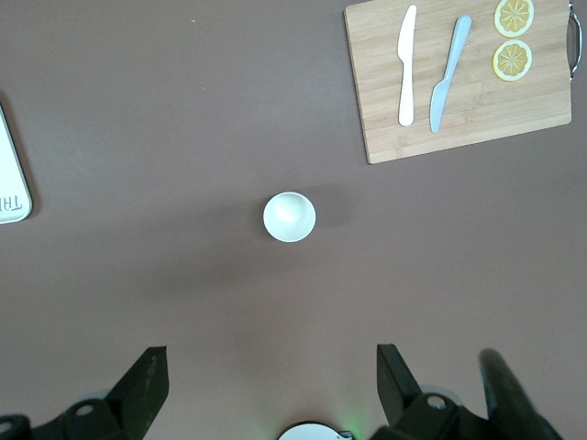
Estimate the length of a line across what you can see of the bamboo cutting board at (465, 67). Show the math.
Actual size ≈ 33.8 cm
Endpoints: (354, 85), (566, 51)
Apparent size = √((566 - 354)² + (85 - 51)²) = 215 px
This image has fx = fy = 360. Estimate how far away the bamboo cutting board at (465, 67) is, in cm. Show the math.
Depth = focal length × actual size / apparent size = 360 × 33.8 / 215 = 56.6 cm
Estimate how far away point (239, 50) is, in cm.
55.3
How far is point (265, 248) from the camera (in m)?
0.626
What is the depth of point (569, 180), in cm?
60.4
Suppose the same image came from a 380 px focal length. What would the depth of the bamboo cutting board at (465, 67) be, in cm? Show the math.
Depth = focal length × actual size / apparent size = 380 × 33.8 / 215 = 59.7 cm
